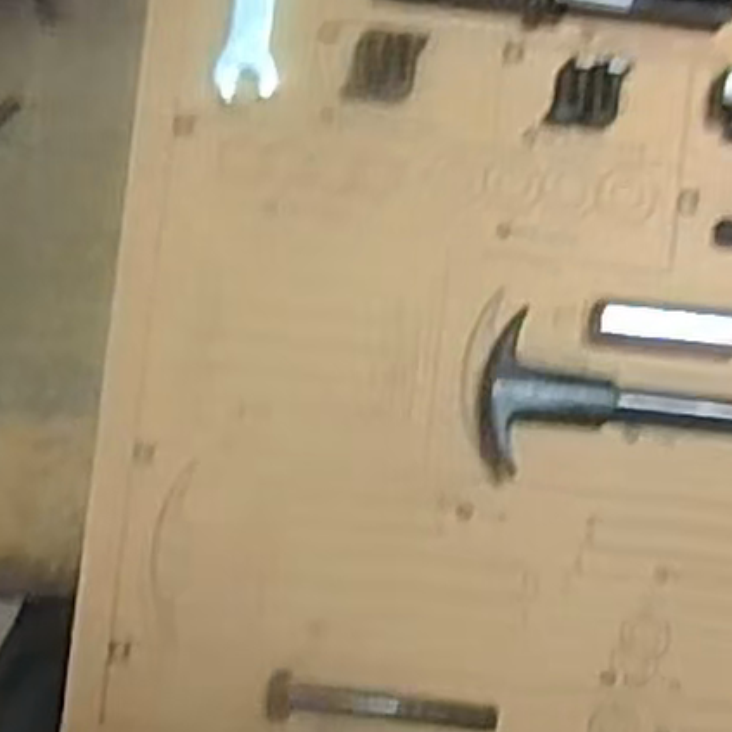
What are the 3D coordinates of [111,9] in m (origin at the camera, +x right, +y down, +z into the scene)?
(-0.089, -0.124, 0.429)

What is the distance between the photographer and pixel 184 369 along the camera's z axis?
418 millimetres

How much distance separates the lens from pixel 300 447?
418 mm

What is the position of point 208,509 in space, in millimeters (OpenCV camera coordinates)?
(-54, 49, 415)

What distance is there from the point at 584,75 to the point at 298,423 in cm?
15.3

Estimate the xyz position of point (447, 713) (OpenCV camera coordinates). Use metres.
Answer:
(0.027, 0.116, 0.404)

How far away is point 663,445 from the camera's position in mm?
413

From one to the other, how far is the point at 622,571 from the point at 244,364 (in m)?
0.146

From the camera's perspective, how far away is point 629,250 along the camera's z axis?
41.9cm

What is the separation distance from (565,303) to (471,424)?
5.2 cm

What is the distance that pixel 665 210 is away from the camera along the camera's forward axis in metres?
0.419

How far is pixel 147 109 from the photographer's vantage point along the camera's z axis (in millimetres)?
425

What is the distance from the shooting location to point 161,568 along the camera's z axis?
16.22 inches

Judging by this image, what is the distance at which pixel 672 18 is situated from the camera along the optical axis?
42.0cm

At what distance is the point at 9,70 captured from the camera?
0.430 m

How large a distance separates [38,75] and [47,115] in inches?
0.55

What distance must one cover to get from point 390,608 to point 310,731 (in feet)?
0.160

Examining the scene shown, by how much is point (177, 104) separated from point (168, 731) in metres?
0.213
